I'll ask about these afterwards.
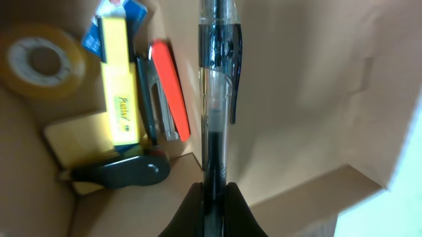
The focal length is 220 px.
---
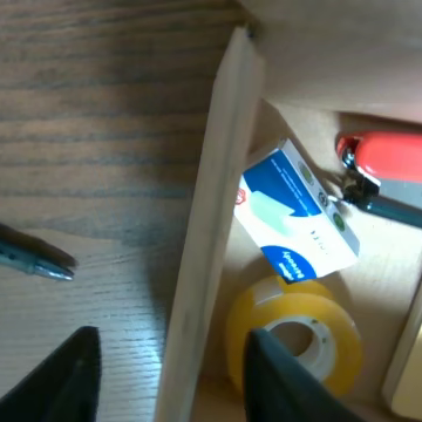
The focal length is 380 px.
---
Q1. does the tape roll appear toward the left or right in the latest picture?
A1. Right

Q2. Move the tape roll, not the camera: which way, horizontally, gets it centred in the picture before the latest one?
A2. Right

